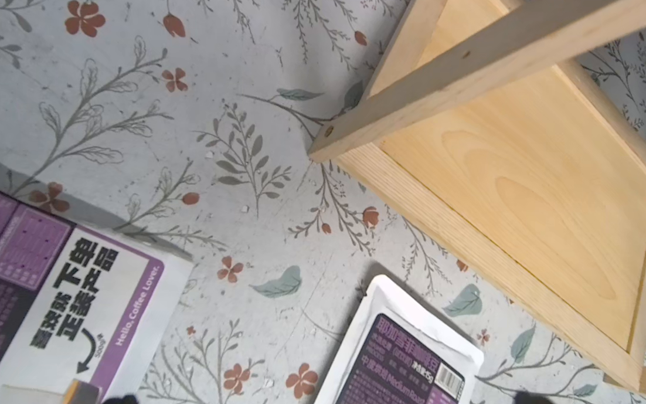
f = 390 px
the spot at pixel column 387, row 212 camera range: 24 centimetres
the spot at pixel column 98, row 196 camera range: 17 centimetres
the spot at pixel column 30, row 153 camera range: 16 centimetres
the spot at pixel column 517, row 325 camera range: 28 centimetres
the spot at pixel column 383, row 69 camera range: 22 centimetres
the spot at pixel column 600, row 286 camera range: 29 centimetres
